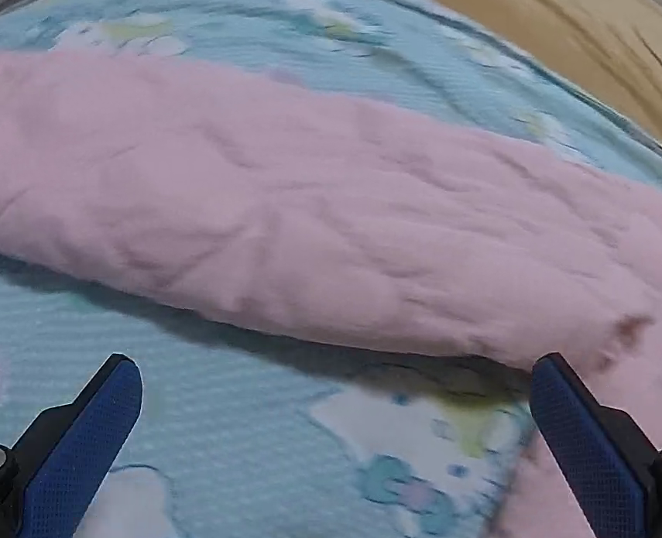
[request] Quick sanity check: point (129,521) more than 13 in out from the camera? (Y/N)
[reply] N
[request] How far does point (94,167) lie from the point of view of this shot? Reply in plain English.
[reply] It's about 8.3 in away.
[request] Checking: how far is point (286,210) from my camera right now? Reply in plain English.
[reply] Depth: 8.8 in.
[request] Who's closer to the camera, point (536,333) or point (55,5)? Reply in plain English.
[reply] Point (536,333) is nearer.
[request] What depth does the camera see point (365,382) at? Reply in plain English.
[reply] About 8.8 in from the camera.
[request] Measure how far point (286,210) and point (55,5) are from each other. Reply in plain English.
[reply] About 13.3 in.
